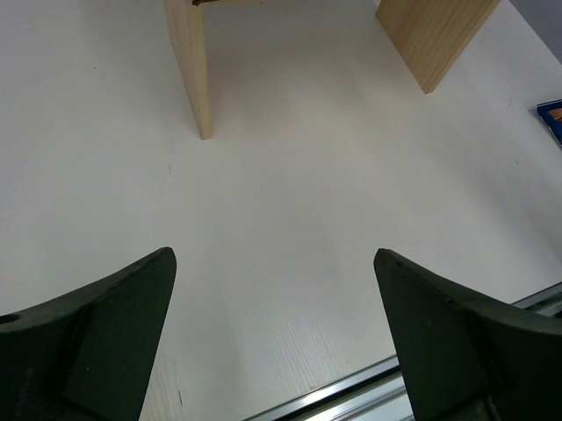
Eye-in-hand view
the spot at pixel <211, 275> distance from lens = 41cm.
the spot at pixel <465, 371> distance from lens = 8cm.
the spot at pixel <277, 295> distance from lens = 41cm.
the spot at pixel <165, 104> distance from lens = 50cm.
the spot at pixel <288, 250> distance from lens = 44cm.
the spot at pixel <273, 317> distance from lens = 40cm.
